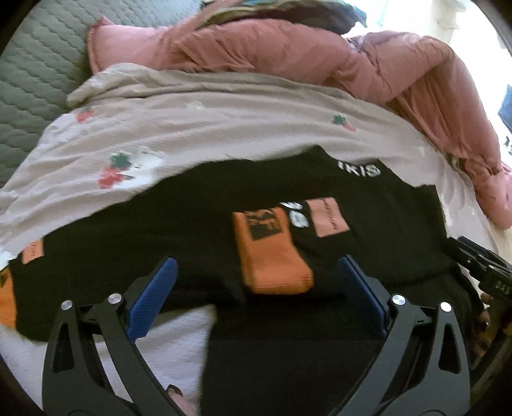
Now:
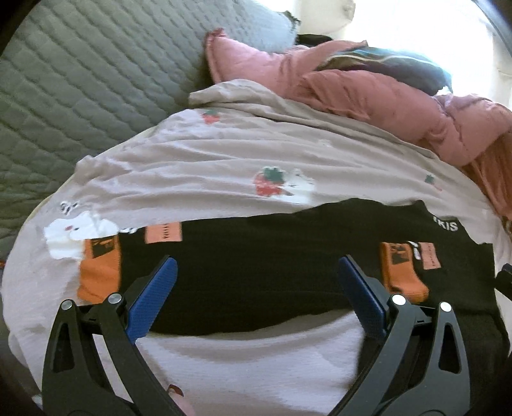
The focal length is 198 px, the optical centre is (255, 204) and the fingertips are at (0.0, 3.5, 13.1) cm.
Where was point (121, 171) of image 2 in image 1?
[11, 200]
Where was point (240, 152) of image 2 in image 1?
[96, 145]
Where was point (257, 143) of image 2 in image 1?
[112, 130]
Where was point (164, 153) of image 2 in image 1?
[37, 170]
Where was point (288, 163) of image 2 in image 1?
[142, 141]
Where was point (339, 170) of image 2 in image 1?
[200, 132]
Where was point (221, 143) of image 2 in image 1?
[79, 142]
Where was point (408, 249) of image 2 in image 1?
[281, 215]
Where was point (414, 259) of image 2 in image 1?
[293, 227]
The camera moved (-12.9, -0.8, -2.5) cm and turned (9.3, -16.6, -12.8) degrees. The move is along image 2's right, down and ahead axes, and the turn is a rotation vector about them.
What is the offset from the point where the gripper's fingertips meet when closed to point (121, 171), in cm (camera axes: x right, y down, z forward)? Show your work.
Match in image 1: (11, 200)
Lens distortion: too large to triangulate
Estimated depth: about 26.0 cm
Right of the camera: about -21.4 cm
Down from the camera: about -5.2 cm
Offset = (right, down, depth) - fingertips = (-21.4, -5.2, 26.0) - (0.0, 3.5, 13.1) = (-21.4, -8.7, 12.9) cm
Would closing now pinch that exact spot? no
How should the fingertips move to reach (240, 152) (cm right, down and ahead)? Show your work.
Match in image 1: (96, 145)
Lens distortion: too large to triangulate
Estimated depth: about 32.5 cm
Right of the camera: about -2.6 cm
Down from the camera: about -8.7 cm
Offset = (right, down, depth) - fingertips = (-2.6, -8.7, 32.5) - (0.0, 3.5, 13.1) = (-2.6, -12.2, 19.4) cm
Would closing now pinch that exact spot? no
